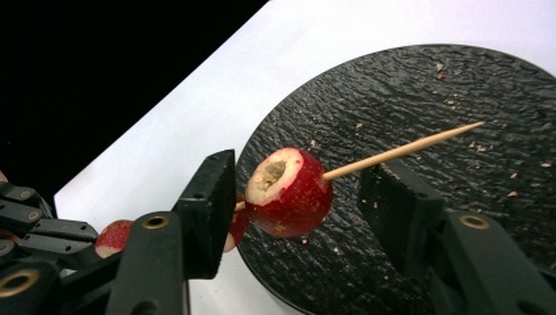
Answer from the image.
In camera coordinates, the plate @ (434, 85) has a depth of 198mm.
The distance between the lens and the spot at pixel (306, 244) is 170mm.
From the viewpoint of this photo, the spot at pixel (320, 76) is 259mm away.
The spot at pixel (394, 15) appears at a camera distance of 312mm.
